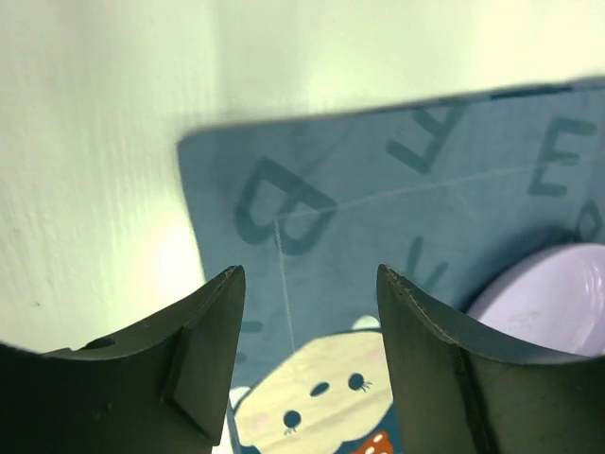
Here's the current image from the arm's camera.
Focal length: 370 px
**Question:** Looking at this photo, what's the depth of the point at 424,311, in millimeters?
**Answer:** It's 95 mm away.

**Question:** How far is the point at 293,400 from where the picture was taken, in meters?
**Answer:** Somewhere near 0.270 m.

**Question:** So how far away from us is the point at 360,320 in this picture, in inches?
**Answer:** About 10.3 in from the camera.

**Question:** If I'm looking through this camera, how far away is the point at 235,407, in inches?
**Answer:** Close to 9.9 in.

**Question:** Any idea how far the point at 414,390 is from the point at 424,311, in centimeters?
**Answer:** roughly 2.0 cm

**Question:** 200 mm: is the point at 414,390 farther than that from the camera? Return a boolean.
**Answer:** False

